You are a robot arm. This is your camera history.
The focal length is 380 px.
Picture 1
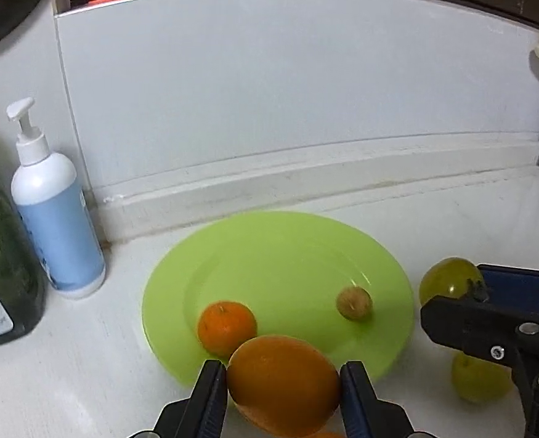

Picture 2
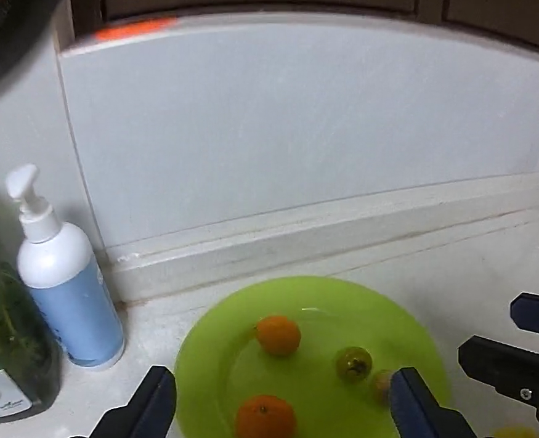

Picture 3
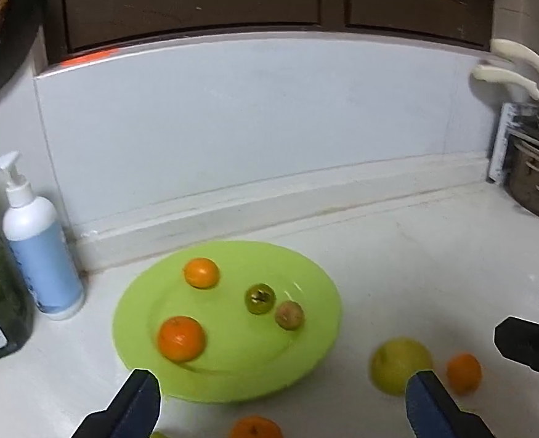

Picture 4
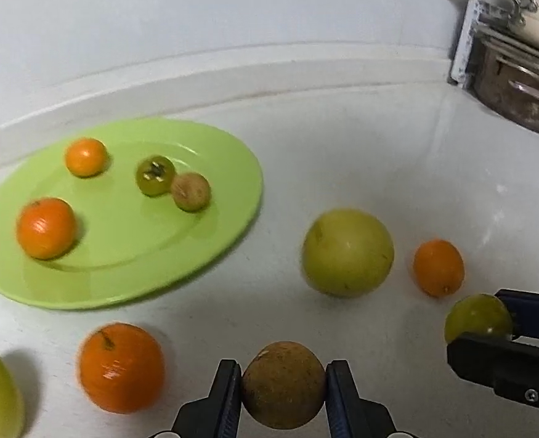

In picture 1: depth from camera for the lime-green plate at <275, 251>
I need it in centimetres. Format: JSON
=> {"value_cm": 36.0}
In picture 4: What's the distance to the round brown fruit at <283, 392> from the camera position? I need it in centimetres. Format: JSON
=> {"value_cm": 10.0}
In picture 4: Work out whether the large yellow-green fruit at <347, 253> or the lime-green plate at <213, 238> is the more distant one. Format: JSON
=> {"value": "lime-green plate"}
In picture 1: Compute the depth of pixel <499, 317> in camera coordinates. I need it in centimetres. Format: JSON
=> {"value_cm": 10.2}
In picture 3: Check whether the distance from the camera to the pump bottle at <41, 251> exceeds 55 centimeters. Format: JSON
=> {"value": false}
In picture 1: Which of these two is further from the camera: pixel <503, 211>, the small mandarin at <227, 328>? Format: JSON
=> {"value": "pixel <503, 211>"}
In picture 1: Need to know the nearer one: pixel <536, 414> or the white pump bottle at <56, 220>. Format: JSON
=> {"value": "pixel <536, 414>"}
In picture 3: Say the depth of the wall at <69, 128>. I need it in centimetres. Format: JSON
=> {"value_cm": 36.8}
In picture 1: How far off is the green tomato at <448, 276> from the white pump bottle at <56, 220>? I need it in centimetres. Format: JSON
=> {"value_cm": 27.8}
